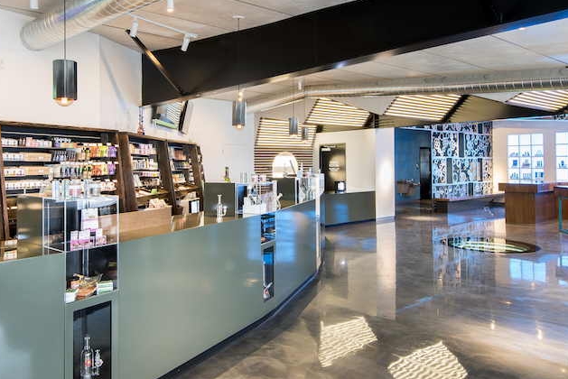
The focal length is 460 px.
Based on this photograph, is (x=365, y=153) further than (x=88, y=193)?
Yes

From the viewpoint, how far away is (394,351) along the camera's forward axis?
4.26m

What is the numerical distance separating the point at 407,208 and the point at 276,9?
13203 millimetres

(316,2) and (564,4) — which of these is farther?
(316,2)

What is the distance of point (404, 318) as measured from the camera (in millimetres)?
5180

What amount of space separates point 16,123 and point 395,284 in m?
5.57

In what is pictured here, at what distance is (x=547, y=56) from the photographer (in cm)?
789

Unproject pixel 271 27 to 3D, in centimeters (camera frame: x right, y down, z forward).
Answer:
(-19, -217, 601)

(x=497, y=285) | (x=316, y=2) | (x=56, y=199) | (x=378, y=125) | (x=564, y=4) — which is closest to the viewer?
(x=56, y=199)

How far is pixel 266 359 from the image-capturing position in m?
4.02

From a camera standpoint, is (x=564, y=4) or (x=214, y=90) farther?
(x=214, y=90)

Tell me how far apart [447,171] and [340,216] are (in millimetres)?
8111

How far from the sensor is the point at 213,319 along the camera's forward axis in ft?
13.3

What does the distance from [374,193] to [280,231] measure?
29.0ft

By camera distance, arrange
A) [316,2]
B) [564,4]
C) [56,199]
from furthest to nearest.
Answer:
[316,2]
[564,4]
[56,199]

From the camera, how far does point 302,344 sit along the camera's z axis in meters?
4.38

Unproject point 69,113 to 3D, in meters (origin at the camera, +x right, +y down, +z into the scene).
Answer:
(-3.21, -1.15, 6.55)

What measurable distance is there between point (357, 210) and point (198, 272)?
10.1 m

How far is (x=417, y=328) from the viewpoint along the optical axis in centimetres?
488

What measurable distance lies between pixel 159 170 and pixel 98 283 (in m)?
6.18

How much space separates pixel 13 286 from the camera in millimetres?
2534

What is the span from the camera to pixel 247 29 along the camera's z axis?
6.30 meters

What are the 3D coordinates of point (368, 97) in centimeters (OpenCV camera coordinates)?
(208, -236, 1172)
